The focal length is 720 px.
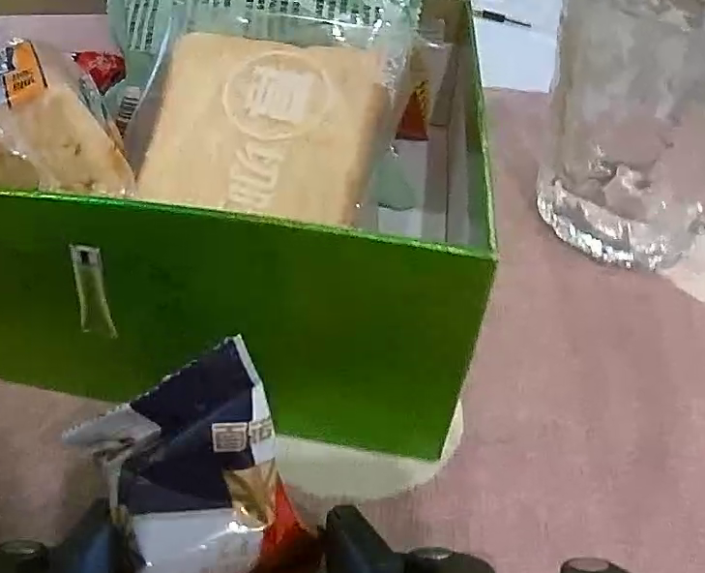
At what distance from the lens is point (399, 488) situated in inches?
7.11

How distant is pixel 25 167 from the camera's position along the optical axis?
15.8 centimetres

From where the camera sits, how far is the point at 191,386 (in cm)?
12.2

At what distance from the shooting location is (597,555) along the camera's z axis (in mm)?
170

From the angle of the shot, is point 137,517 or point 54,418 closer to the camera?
point 137,517

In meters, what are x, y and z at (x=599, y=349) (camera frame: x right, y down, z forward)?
(0.083, 0.020, 0.229)

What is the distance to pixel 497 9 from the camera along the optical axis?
0.853m

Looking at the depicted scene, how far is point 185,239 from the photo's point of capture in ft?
0.498

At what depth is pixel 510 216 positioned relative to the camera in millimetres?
287

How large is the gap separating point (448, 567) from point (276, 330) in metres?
0.084

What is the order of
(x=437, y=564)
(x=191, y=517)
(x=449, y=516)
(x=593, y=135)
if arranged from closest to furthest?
(x=437, y=564) → (x=191, y=517) → (x=449, y=516) → (x=593, y=135)

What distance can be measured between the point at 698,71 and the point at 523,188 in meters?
0.105

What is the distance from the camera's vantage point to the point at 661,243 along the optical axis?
0.260 m

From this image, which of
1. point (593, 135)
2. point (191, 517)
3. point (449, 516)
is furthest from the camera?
point (593, 135)

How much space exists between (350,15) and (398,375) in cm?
14.4

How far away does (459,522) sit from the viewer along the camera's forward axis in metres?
0.175

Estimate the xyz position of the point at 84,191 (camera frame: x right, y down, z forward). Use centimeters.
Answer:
(-6.4, -2.4, 16.5)

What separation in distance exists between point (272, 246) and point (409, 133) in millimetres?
189

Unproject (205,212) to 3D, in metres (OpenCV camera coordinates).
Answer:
(-0.030, -0.016, 0.148)

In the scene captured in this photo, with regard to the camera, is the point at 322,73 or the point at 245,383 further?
the point at 322,73

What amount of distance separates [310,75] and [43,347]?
0.380 ft

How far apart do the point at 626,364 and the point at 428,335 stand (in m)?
0.101

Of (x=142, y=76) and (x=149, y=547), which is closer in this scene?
(x=149, y=547)
